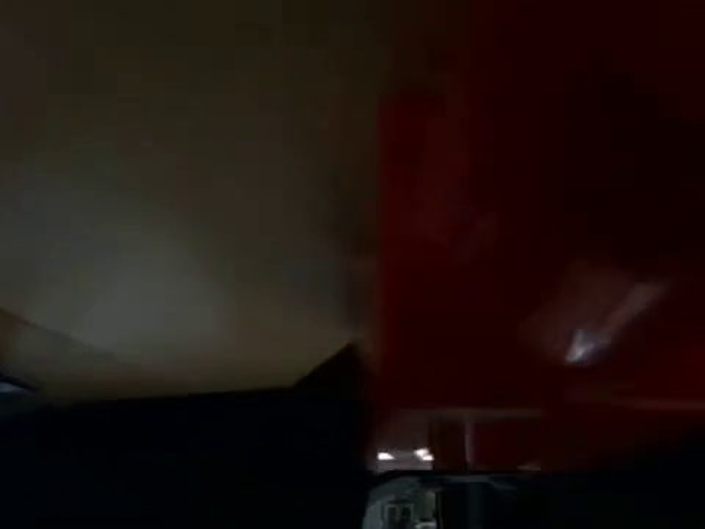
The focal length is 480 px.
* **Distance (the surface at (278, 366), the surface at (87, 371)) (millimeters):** 54
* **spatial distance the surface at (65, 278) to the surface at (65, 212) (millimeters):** 23
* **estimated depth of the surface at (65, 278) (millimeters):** 89
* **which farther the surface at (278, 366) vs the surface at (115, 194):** surface at (278, 366)
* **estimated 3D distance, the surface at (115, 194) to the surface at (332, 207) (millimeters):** 29
